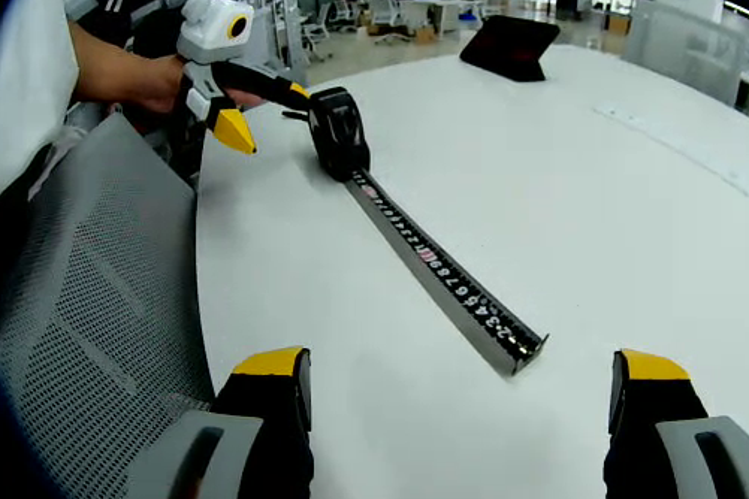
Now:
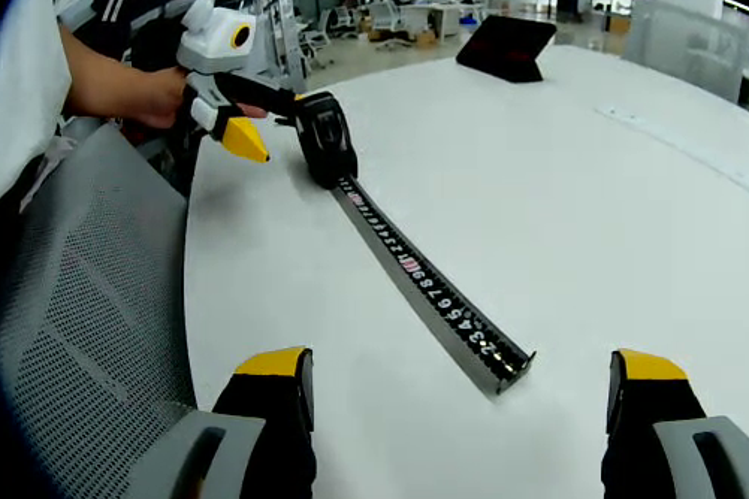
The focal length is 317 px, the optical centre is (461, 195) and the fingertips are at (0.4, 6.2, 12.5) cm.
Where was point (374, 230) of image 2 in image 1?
[390, 222]
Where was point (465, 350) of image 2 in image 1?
[482, 333]
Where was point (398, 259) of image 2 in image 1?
[415, 249]
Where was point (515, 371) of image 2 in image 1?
[529, 352]
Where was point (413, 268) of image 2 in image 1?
[430, 258]
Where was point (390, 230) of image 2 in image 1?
[406, 222]
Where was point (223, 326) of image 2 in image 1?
[237, 317]
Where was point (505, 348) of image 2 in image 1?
[520, 332]
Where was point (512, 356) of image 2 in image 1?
[525, 339]
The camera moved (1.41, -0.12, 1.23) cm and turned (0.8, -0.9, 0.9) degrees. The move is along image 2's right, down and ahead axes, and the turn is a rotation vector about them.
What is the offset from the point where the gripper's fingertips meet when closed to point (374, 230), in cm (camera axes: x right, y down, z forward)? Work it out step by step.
Same point in image 1: (390, 222)
Lens distortion: small
With the camera's turn undone = (390, 222) rotated by (-0.8, 0.9, -0.9) degrees = (396, 227)
Shift in x = 396 - 374 = 22 px
Pixels from centre = 396 - 461 = -65 px
Depth = (focal length * move right - pixels from centre * move ahead) / shift = (317 * 1.41 - (-65) * 1.23) / 22 = (446.97 - (-79.95)) / 22 = 526.92 / 22 = 24.0 cm
Right of the camera ~ -6.8 cm
Down from the camera ~ 2.7 cm
Offset = (right, down, depth) - fingertips = (-6.8, 2.7, 24.0) - (0.4, 6.2, 12.5) = (-7.2, -3.5, 11.5) cm
Is that point where the fingertips would close? no
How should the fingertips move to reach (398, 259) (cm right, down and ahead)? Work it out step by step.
Same point in image 1: (415, 249)
Lens distortion: small
With the camera's turn undone = (415, 249) rotated by (-0.8, 0.9, -0.9) degrees = (421, 254)
Shift in x = 421 - 398 = 23 px
Pixels from centre = 421 - 461 = -40 px
Depth = (focal length * move right - pixels from centre * move ahead) / shift = (317 * 1.41 - (-40) * 1.23) / 23 = (446.97 - (-49.2)) / 23 = 496.17 / 23 = 21.6 cm
Right of the camera ~ -4.4 cm
Down from the camera ~ 4.5 cm
Offset = (right, down, depth) - fingertips = (-4.4, 4.5, 21.6) - (0.4, 6.2, 12.5) = (-4.8, -1.7, 9.1) cm
Is that point where the fingertips would close? no
